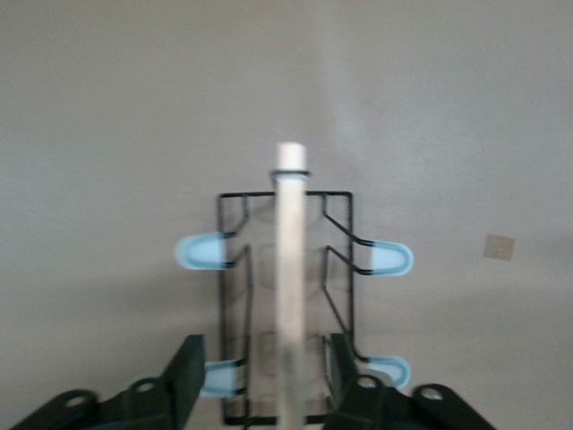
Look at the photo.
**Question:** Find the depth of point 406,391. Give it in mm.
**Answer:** About 351 mm.

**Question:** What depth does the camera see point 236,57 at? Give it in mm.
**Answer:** About 344 mm.

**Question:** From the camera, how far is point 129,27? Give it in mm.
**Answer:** About 342 mm.

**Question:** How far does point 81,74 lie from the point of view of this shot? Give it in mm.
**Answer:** About 342 mm.

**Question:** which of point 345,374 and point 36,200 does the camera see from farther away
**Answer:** Point 36,200.

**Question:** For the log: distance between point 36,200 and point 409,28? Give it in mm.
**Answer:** About 412 mm.

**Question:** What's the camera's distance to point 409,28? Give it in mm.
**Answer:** About 346 mm.

